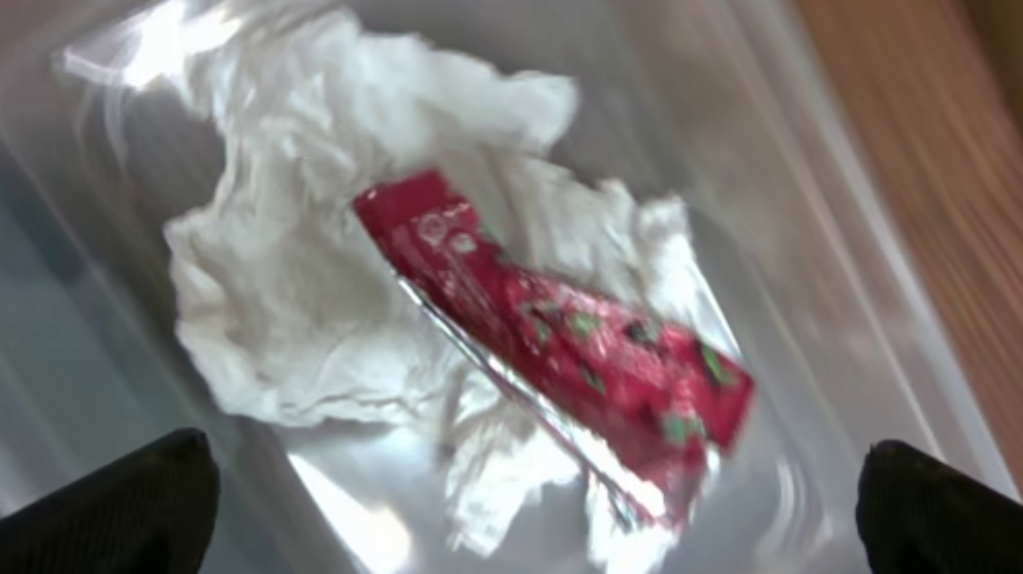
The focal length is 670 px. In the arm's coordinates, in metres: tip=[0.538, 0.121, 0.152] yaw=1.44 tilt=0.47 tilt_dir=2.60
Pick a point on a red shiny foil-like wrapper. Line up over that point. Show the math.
Red shiny foil-like wrapper: pixel (610, 362)
Spot straight below the gripper: (471, 337)
Offset right in the image ≈ 0.044 m
Offset up in the image ≈ -0.010 m
Image right, in the arm's axes = (cos(yaw), sin(yaw)) = (cos(1.44), sin(1.44)) = (0.130, 0.991)
Image up, in the arm's axes = (-sin(yaw), cos(yaw)) = (-0.991, 0.130)
Move = offset right × image right + offset up × image up = 0.044 × (0.130, 0.991) + (-0.010) × (-0.991, 0.130) = (0.016, 0.042) m
Target = tip + move = (0.538, 0.121) + (0.016, 0.042) = (0.554, 0.163) m
Length of the move = √(0.016² + 0.042²) = 0.045 m
Already lined up (within 0.02 m)? 0.045 ≥ 0.02, so no
